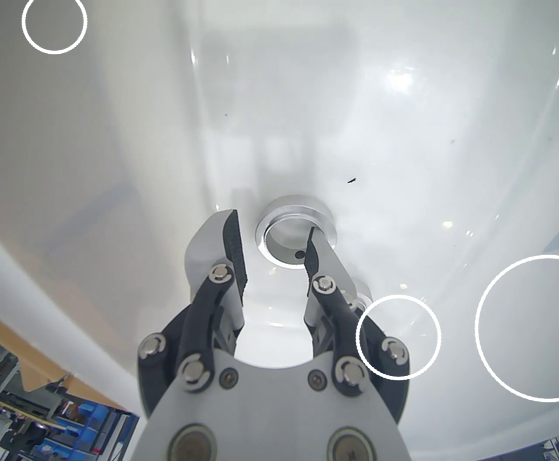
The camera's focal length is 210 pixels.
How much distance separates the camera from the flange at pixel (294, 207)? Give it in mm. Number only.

120

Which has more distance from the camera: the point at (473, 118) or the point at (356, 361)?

point at (473, 118)

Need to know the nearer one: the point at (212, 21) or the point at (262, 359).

point at (212, 21)

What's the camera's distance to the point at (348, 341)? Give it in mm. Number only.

68

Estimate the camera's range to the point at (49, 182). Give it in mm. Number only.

81

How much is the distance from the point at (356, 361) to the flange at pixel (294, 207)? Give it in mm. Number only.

80

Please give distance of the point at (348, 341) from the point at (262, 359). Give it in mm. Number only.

230

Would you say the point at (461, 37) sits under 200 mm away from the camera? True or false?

true

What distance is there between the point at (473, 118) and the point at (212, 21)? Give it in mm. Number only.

126

